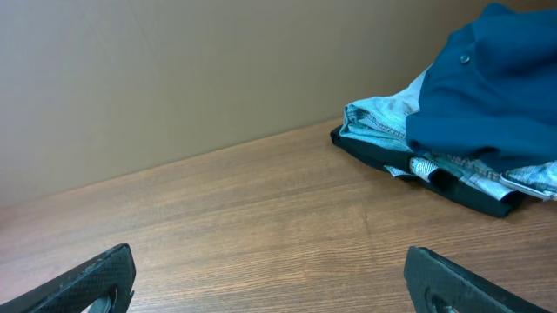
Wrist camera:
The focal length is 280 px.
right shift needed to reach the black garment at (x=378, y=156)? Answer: yep
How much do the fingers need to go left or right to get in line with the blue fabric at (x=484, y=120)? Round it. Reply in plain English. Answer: About 0.19 metres right.
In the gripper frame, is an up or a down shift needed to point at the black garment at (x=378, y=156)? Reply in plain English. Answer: Go down.
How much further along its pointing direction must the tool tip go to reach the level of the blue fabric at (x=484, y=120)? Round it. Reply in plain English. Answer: The blue fabric at (x=484, y=120): 0.18 metres.
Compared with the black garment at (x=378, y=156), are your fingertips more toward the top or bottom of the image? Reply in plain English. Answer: The fingertips are closer to the bottom edge than the black garment at (x=378, y=156).
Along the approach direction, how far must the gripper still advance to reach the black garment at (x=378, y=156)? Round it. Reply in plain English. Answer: Still 0.28 metres.
